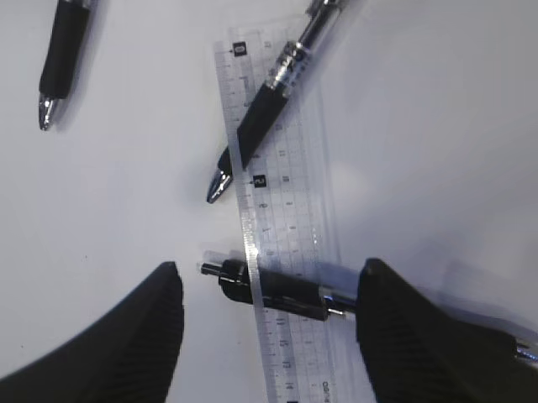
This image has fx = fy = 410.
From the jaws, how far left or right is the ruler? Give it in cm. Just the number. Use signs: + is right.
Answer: +0.7
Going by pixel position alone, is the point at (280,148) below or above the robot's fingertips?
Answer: Above.
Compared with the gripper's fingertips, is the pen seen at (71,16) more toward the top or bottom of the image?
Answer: Top.
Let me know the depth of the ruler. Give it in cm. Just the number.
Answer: 17.0
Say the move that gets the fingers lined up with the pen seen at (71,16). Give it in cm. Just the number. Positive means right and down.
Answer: (-7.6, -6.6)
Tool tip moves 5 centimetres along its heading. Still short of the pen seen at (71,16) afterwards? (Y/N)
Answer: Y.
